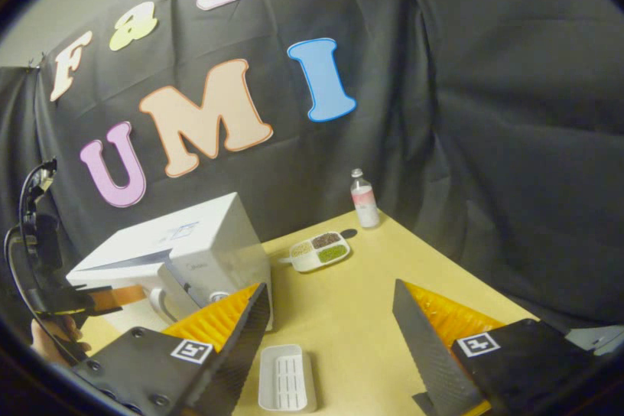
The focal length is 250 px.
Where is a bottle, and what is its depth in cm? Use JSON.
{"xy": [364, 198], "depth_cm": 66.4}
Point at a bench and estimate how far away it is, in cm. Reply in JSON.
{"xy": [364, 301], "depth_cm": 42.7}
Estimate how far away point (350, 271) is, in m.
0.537
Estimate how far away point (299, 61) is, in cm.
66.6
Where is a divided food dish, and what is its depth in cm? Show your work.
Location: (317, 251)
Opposite edges: (290, 263), (346, 241)
Size in pixels = sqrt((346 - 290)^2 + (263 - 241)^2) = 60 px
Real size ≈ 16.4 cm
Distance = focal length * real size / size in pixels = 250 * 16.4 / 60 = 68.3 cm
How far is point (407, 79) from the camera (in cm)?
75.7
